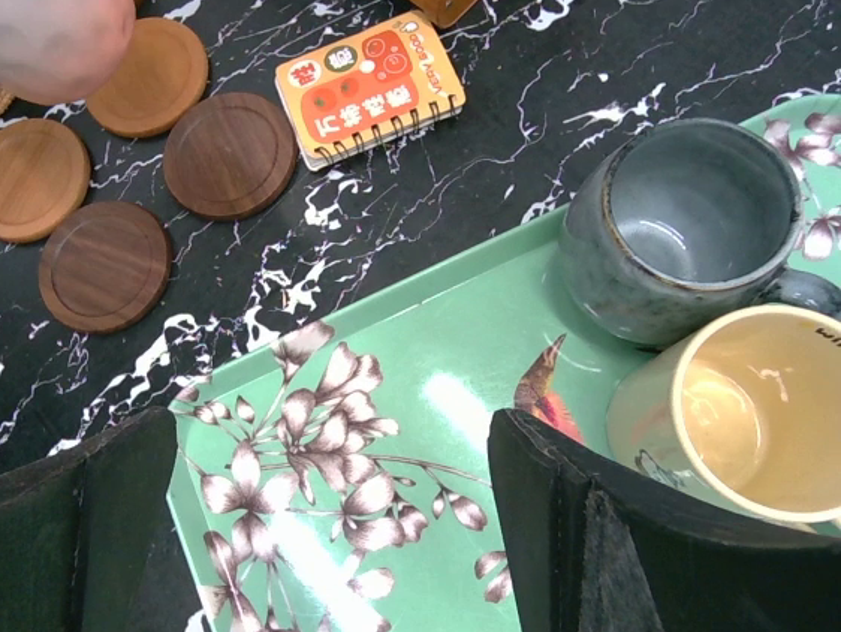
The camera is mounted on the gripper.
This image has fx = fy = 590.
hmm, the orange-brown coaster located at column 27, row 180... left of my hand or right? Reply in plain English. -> The side of the gripper that the orange-brown coaster located at column 27, row 180 is on is the left.
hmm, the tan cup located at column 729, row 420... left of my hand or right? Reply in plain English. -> Relative to the end effector, the tan cup located at column 729, row 420 falls on the right.
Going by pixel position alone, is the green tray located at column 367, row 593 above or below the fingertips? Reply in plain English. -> The green tray located at column 367, row 593 appears below the fingertips in the image.
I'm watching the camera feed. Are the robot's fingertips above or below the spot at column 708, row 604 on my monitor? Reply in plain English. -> The robot's fingertips appear above the spot at column 708, row 604 in the picture.
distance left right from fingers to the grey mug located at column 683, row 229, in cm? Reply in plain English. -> I need to move sideways to line up with the grey mug located at column 683, row 229, and the move is 18.4 cm to the right.
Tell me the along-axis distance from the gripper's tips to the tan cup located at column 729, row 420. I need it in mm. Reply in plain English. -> The tan cup located at column 729, row 420 lies ahead of the gripper tips, along the gripper axis, by 77 mm.
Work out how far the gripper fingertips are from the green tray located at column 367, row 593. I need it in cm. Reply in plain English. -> From the fingertips, the distance to the green tray located at column 367, row 593 comes to 19.9 cm.
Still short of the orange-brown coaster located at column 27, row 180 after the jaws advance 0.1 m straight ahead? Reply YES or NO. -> YES.
